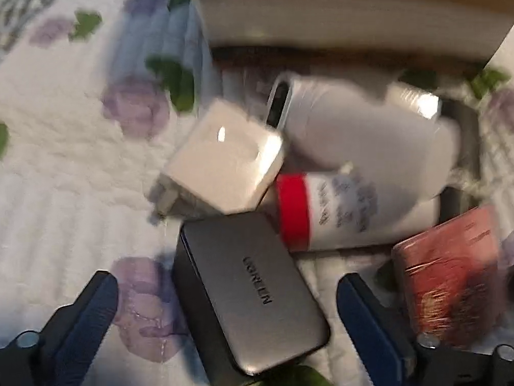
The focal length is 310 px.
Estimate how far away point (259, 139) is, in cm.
14.7
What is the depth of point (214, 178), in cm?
14.1
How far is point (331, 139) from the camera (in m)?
0.12
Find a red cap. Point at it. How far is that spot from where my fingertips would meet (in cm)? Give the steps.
Where the fingertips would meet: at (224, 273), depth ≈ 13.1 cm
Red cap: at (292, 195), depth ≈ 12.2 cm
Forward = object depth − fingertip depth = 12.2 − 13.1 = -0.9 cm
Right of the fingertips ≈ 2.7 cm
Down from the fingertips ≈ -3.3 cm
Total distance = √(forward² + right² + down²) = √((-0.9)² + 2.7² + (-3.3)²) = 4.4 cm
